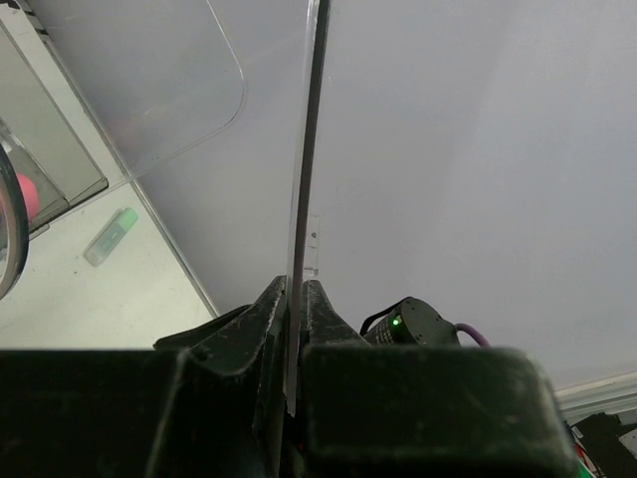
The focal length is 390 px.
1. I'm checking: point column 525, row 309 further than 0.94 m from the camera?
no
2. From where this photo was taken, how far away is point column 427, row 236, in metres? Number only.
0.678
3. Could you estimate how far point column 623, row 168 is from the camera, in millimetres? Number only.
606
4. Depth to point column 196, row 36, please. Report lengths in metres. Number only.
0.607
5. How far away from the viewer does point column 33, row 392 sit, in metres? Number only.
0.032
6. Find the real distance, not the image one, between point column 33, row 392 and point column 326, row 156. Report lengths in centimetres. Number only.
63.8
